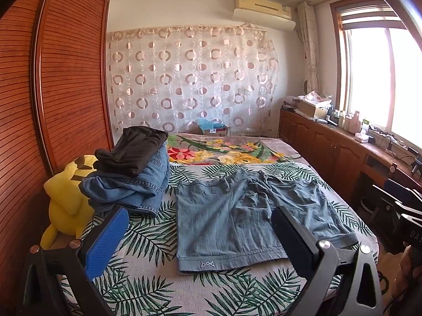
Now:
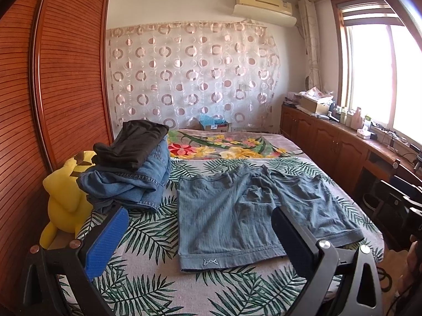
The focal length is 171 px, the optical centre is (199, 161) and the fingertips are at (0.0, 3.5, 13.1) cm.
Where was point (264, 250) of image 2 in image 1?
[259, 253]
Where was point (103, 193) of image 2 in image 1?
[105, 198]
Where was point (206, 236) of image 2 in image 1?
[203, 239]
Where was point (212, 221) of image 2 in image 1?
[209, 225]
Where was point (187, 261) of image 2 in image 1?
[185, 263]
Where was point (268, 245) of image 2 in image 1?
[263, 249]
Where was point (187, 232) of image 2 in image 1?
[185, 235]
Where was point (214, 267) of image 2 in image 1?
[211, 269]
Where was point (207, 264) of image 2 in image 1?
[204, 266]
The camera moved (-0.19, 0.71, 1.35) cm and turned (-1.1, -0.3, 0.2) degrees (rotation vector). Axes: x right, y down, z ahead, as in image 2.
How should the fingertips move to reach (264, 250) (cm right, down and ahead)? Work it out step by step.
Same point in image 1: (259, 253)
Lens distortion: too large to triangulate
Depth by eye ≈ 23.8 cm
Right of the camera ≈ 10.7 cm
Down from the camera ≈ 14.7 cm
From the fingertips = (right, down, depth) - fingertips = (10.7, 14.7, 23.8) - (0.0, 3.5, 13.1) = (10.7, 11.2, 10.7) cm
Would closing now pinch that exact spot? no
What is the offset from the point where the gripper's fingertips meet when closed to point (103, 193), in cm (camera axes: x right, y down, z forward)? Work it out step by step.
Same point in image 1: (105, 198)
Lens distortion: too large to triangulate
Depth by eye ≈ 27.9 cm
Right of the camera ≈ -17.8 cm
Down from the camera ≈ 5.9 cm
From the fingertips = (right, down, depth) - fingertips = (-17.8, 5.9, 27.9) - (0.0, 3.5, 13.1) = (-17.8, 2.4, 14.8) cm
Would closing now pinch that exact spot? no
